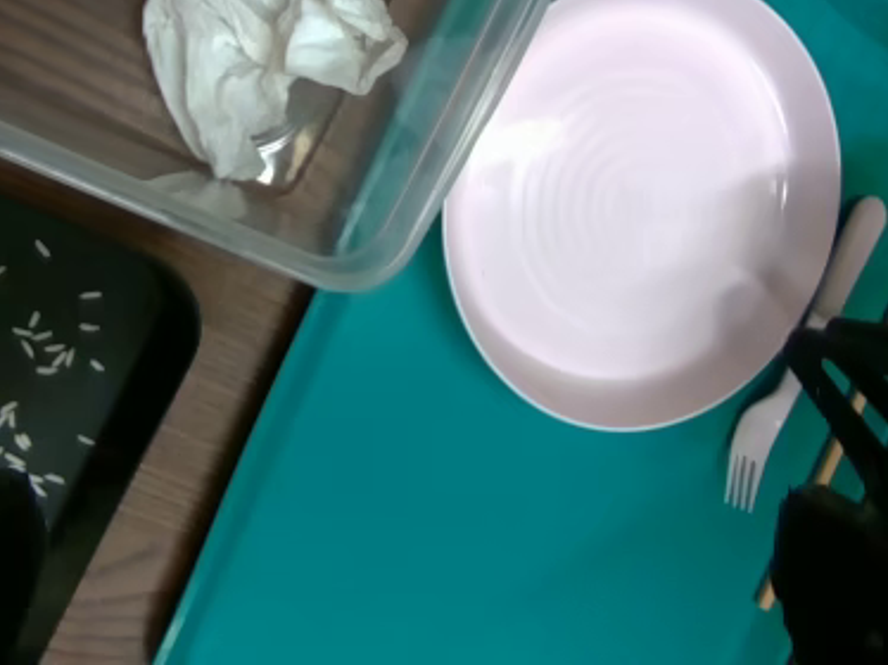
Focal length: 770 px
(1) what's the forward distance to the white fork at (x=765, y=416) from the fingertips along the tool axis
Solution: 219 millimetres
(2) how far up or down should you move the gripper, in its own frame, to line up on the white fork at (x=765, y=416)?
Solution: down by 162 millimetres
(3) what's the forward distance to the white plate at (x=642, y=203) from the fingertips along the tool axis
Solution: 231 millimetres
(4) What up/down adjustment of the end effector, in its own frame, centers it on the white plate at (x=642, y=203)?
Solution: down by 58 millimetres
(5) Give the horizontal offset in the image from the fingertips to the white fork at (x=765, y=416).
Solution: right by 167 millimetres
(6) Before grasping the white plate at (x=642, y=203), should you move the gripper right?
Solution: yes
